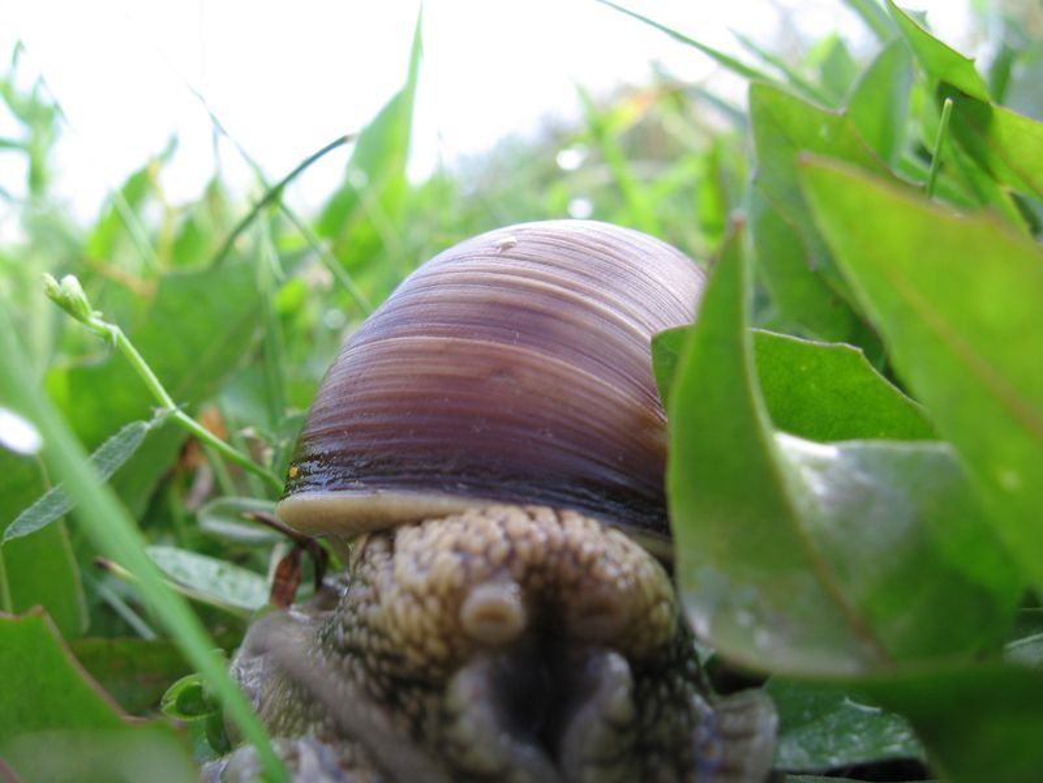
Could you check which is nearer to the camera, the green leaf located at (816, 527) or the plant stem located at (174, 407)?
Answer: the green leaf
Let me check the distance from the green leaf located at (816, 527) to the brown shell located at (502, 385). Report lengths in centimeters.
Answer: approximately 3 centimetres
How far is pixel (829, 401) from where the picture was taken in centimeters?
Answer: approximately 11 centimetres
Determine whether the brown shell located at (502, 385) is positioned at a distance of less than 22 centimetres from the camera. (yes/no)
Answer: yes
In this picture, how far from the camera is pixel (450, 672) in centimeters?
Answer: approximately 10 centimetres
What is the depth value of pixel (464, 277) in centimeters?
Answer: approximately 12 centimetres
